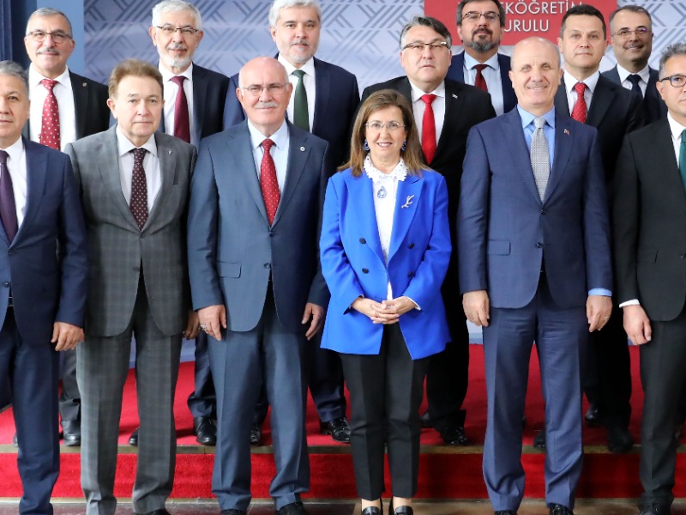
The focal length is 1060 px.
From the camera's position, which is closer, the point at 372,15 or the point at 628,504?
the point at 628,504

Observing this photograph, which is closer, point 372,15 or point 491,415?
point 491,415

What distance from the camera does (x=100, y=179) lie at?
12.7 feet

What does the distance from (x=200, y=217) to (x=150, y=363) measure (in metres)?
0.57

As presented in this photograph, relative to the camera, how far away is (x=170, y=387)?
158 inches

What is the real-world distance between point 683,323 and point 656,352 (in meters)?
0.15

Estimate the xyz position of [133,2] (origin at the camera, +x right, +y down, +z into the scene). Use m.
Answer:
(-1.30, -1.59, 6.61)

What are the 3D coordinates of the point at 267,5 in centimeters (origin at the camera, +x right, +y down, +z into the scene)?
(-49, -164, 686)

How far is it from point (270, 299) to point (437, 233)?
66 cm

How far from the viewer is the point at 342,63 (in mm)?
6939

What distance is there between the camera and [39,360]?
380 centimetres

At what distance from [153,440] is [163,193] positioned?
0.92 meters

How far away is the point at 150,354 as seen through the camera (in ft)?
13.0

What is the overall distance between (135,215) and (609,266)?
5.67ft

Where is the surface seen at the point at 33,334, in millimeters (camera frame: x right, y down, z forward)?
(-1061, 261, 3746)

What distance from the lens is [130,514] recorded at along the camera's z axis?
173 inches

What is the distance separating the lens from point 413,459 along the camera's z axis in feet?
12.8

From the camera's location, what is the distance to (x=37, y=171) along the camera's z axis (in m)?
3.71

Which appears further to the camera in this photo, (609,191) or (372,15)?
(372,15)

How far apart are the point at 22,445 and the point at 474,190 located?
6.00 ft

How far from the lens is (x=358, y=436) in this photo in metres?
3.90
